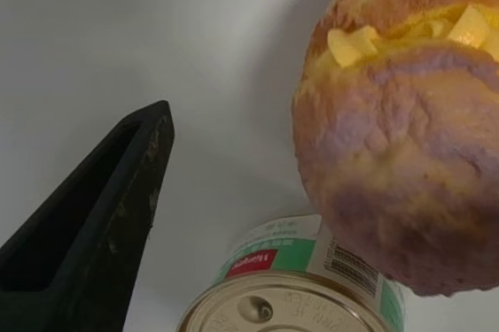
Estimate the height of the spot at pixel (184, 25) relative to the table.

0.0 cm

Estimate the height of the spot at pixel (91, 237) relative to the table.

9.4 cm

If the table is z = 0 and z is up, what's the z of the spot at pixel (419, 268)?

6.0 cm

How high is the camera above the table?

15.9 cm

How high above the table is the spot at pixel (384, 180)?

6.1 cm

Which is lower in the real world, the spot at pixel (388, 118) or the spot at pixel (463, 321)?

the spot at pixel (463, 321)

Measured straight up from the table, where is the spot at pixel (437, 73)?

5.6 cm

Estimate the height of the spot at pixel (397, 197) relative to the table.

6.1 cm

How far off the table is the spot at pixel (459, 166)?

5.9 cm

